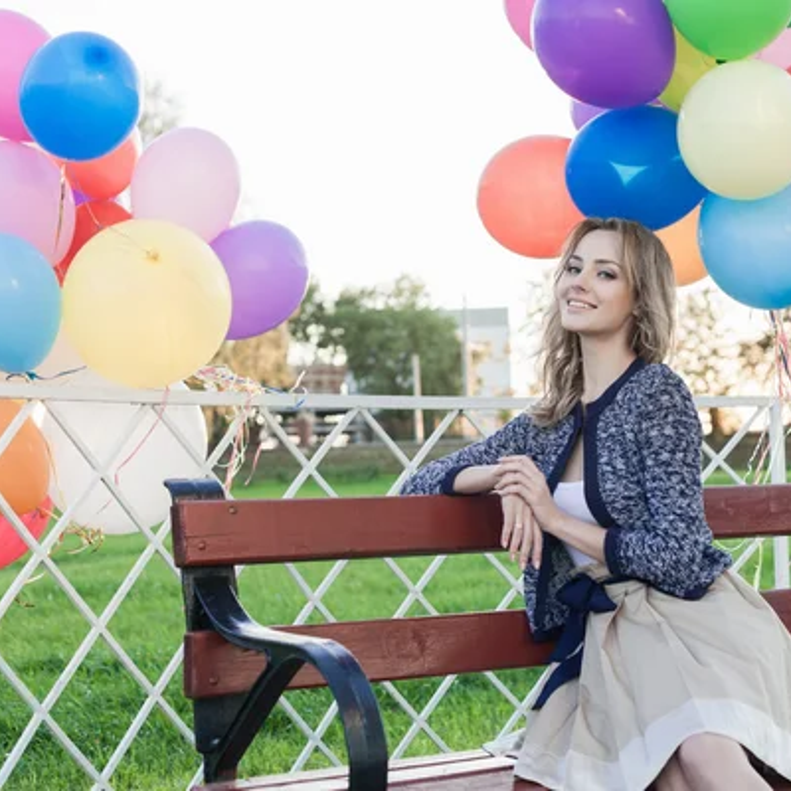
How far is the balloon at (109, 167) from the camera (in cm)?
370.3
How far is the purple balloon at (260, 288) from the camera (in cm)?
366.5
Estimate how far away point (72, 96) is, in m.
3.201
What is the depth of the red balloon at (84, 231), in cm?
370.3
